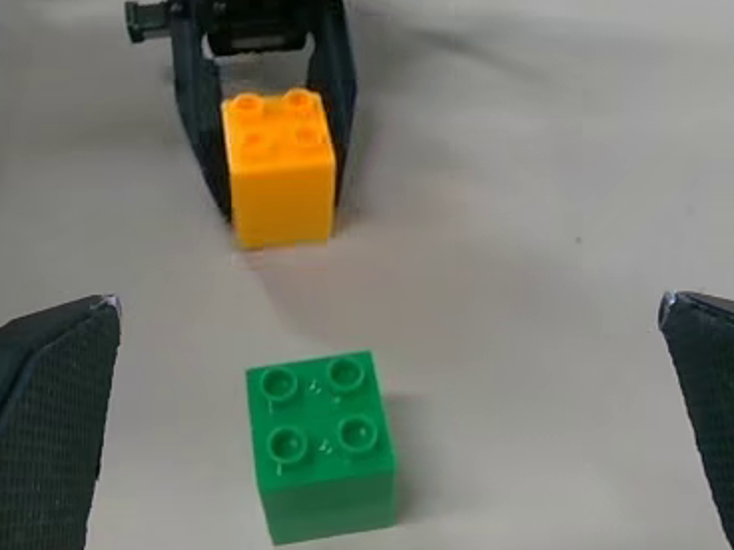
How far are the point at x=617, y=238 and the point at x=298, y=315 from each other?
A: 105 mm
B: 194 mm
A
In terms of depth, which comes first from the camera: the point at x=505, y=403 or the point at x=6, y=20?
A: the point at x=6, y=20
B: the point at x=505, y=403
B
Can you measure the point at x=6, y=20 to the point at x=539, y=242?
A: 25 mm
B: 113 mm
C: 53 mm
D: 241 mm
D
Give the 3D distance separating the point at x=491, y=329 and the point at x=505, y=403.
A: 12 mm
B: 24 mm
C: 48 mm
B
